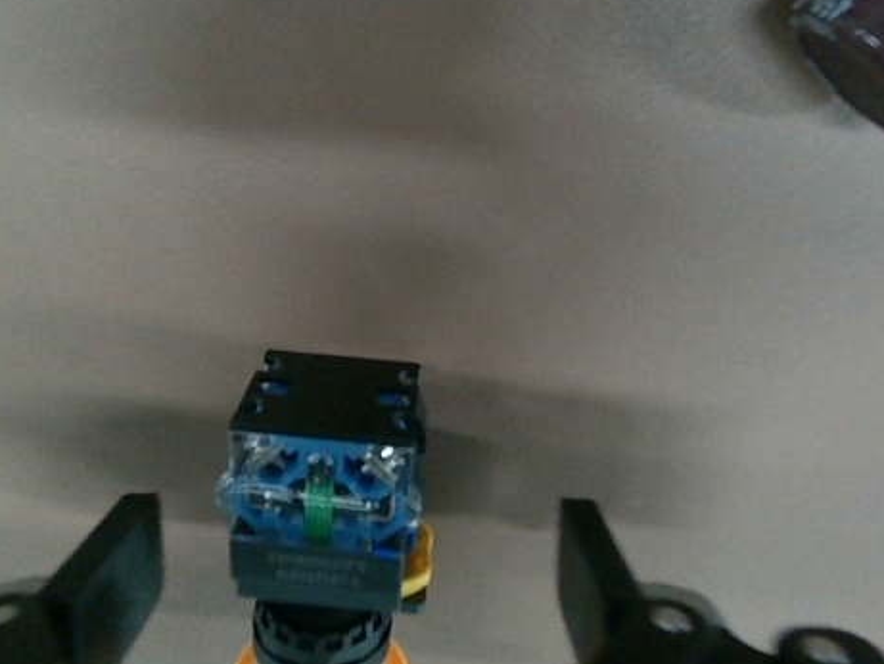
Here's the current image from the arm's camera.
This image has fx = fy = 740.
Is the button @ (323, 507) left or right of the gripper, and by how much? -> 6 mm left, approximately.
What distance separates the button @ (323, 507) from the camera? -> Roughly 135 mm.
